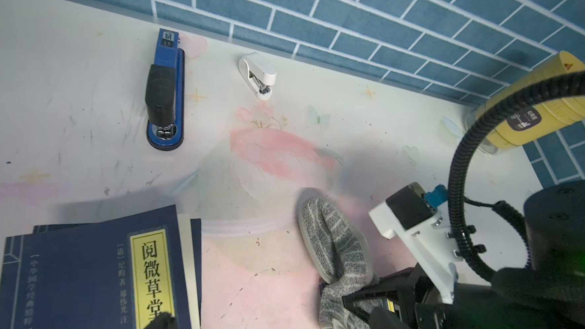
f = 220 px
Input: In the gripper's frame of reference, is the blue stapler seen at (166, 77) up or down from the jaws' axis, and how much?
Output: up: 78 mm
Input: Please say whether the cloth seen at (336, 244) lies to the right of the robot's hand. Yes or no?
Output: yes
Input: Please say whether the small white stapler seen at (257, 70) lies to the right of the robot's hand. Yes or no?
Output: no
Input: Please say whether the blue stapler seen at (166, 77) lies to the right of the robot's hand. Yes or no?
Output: no
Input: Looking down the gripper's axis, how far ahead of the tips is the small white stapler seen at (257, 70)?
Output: 293 mm
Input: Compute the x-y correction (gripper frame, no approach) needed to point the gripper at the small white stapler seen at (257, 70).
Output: left: 23 mm, up: 83 mm
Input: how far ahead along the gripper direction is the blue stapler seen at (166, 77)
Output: 204 mm
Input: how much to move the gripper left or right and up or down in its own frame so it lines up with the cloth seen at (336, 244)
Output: right: 77 mm, down: 94 mm
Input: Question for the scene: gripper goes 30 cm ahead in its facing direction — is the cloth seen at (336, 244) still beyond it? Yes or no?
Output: no
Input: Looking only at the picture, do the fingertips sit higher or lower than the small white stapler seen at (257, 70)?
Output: lower
